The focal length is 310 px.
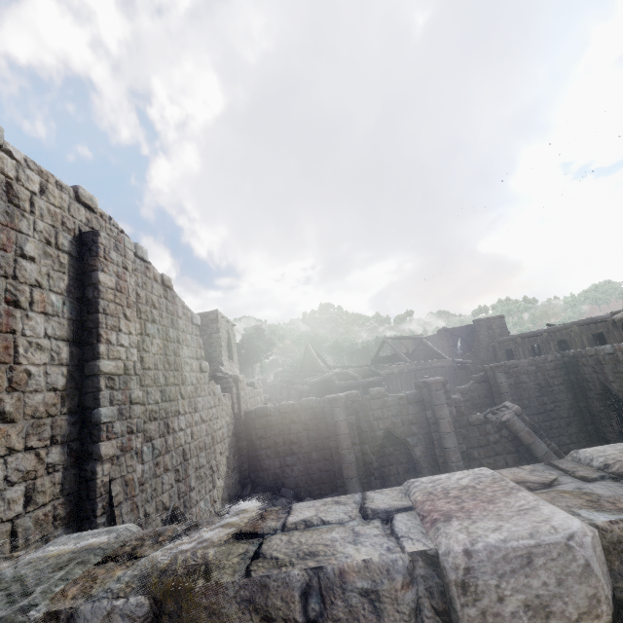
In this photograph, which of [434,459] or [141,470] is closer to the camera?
[141,470]

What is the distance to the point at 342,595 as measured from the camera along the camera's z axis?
1266mm

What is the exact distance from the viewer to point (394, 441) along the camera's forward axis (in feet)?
48.5

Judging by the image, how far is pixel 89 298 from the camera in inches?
269

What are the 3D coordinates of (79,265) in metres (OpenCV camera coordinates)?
(-5.17, -1.03, 6.94)

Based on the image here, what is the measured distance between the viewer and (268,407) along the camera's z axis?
15.3m

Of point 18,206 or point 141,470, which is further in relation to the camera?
point 141,470

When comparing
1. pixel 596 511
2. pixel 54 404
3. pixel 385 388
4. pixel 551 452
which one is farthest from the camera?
pixel 385 388

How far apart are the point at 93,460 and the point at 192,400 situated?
5.04 meters

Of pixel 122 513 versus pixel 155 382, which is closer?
pixel 122 513

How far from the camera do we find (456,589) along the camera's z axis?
117 centimetres

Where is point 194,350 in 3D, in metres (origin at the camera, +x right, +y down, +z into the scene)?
(-4.51, 1.52, 11.98)

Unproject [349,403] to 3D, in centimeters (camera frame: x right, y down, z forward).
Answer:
(183, 438, 1483)

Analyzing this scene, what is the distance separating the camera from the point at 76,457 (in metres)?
6.00

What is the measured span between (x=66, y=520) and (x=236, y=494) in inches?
355

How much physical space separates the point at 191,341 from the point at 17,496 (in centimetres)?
724

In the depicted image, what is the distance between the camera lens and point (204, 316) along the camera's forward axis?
27797 millimetres

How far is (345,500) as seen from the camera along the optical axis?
76.1 inches

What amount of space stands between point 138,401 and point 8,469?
8.90 feet

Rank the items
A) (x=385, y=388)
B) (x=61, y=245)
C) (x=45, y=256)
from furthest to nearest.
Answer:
(x=385, y=388)
(x=61, y=245)
(x=45, y=256)

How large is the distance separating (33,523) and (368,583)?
647cm

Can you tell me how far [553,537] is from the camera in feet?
3.82

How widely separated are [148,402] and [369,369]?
76.4 feet
